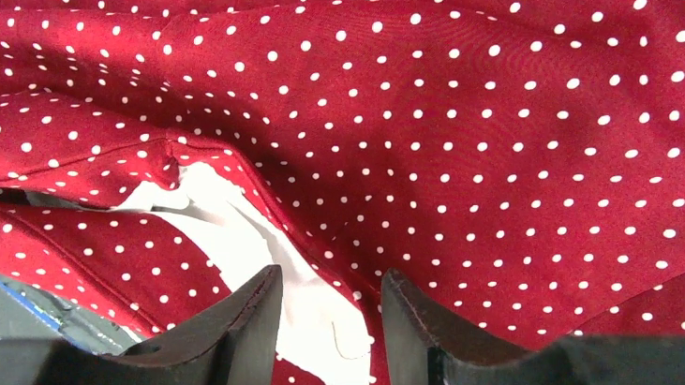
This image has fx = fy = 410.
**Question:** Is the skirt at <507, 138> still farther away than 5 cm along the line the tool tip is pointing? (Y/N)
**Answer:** N

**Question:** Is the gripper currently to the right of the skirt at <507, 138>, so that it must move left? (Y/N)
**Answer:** N

